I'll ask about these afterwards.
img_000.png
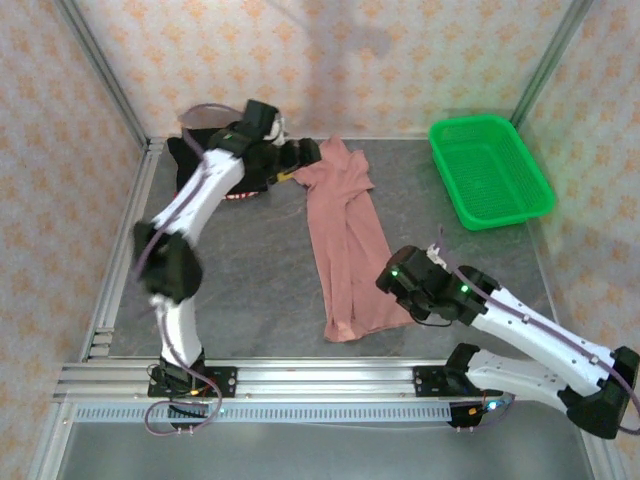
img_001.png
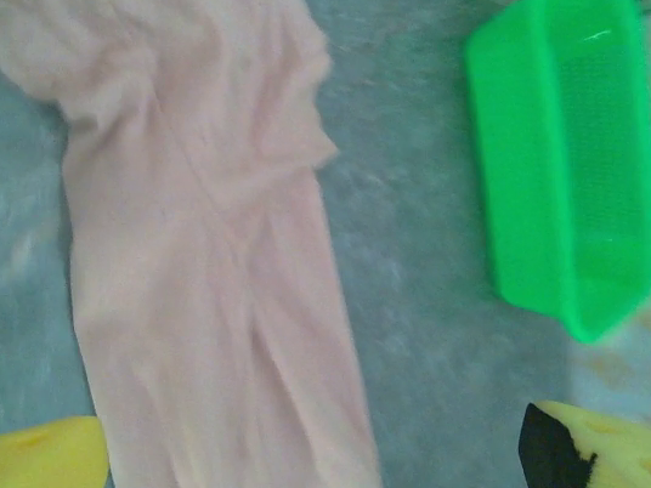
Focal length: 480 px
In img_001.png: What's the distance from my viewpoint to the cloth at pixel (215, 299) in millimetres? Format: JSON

{"estimate_mm": 321}

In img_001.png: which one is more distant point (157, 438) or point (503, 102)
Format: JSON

{"estimate": "point (503, 102)"}

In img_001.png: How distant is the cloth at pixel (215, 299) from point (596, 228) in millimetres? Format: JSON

{"estimate_mm": 476}

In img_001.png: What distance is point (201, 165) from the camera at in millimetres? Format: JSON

{"estimate_mm": 315}

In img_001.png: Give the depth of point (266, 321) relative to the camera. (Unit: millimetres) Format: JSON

{"estimate_mm": 347}

